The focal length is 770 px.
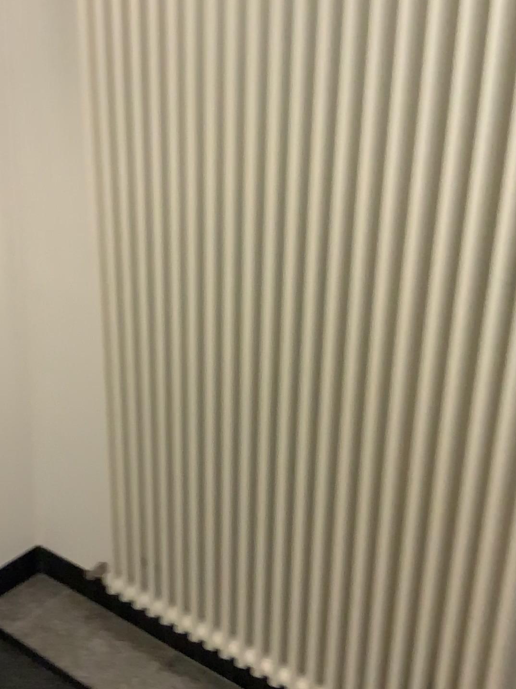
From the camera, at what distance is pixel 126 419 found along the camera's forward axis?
5.87ft

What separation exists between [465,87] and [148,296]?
2.60 ft

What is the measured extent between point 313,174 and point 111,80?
50cm

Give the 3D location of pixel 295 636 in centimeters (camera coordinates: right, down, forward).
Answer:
(8, 63, 168)

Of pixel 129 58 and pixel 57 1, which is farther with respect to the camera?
pixel 57 1

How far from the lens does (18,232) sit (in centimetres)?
196

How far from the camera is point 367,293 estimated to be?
1346 millimetres

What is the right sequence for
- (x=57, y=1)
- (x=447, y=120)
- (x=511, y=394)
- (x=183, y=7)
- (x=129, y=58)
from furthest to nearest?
(x=57, y=1)
(x=129, y=58)
(x=183, y=7)
(x=511, y=394)
(x=447, y=120)

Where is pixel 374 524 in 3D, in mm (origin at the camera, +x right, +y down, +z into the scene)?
(222, 342, 1479)

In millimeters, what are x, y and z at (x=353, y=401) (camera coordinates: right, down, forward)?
(174, 104, 1417)

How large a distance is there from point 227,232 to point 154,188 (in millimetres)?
198

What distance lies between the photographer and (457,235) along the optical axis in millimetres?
1215

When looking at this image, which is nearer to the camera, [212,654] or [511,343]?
[511,343]

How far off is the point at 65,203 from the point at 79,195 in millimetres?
63

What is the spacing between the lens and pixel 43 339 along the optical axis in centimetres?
203

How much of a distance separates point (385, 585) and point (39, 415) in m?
1.09

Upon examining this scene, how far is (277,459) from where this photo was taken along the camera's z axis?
1.55 meters

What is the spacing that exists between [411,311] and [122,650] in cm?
127

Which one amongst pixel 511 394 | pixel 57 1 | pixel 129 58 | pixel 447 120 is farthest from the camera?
pixel 57 1

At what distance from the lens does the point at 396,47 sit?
1.17 metres

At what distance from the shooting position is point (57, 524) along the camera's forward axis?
2.22 meters

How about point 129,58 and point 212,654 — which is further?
point 212,654

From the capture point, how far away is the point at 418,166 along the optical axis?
1.21 m
